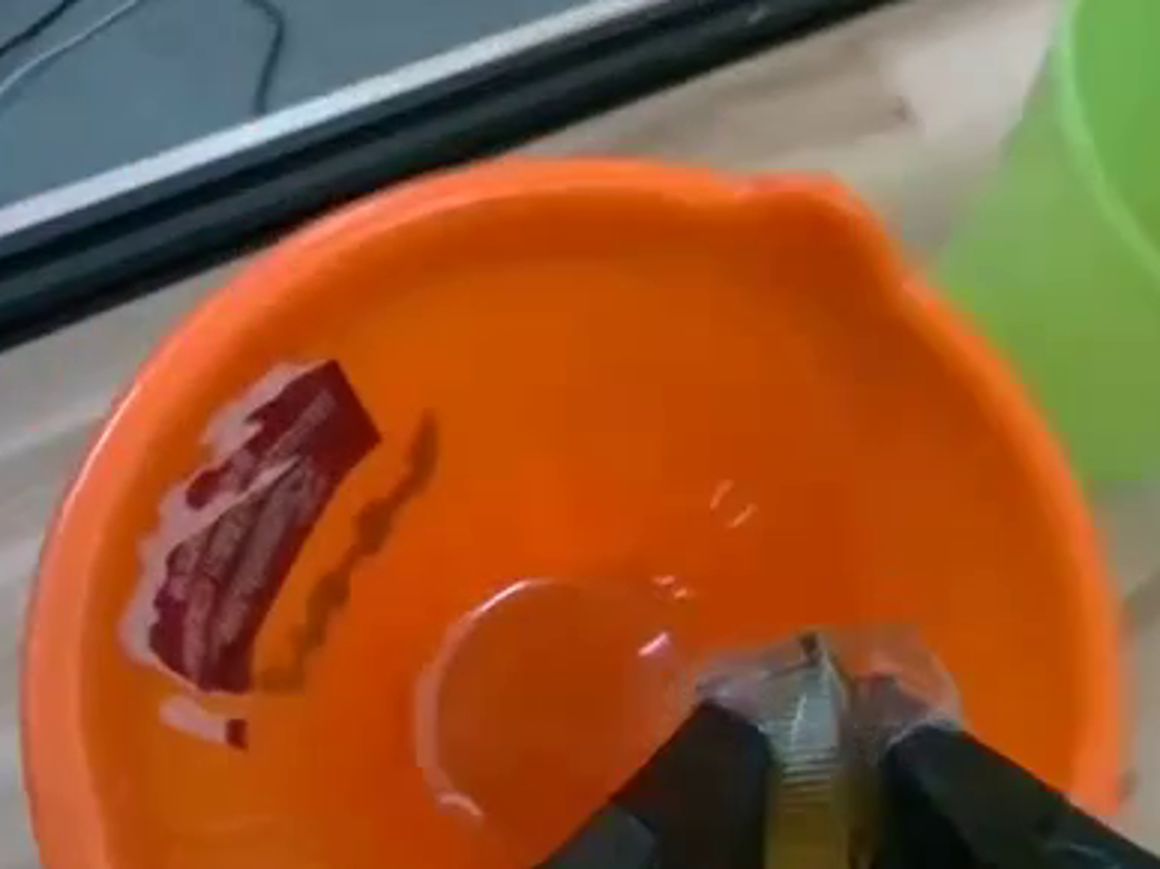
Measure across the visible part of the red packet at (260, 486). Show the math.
Physical size ≈ 5.8 cm
Edges: (164, 670), (328, 360)
Size in pixels = √((328 - 164)² + (670 - 360)²) = 351 px
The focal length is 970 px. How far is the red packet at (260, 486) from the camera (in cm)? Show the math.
Distance = focal length × physical size / size in pixels = 970 × 5.8 / 351 = 16.0 cm
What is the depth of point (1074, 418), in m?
0.278
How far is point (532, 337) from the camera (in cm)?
19.5
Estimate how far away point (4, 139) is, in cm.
113.1
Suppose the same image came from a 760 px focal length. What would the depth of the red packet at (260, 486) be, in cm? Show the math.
Distance = focal length × physical size / size in pixels = 760 × 5.8 / 351 = 12.6 cm
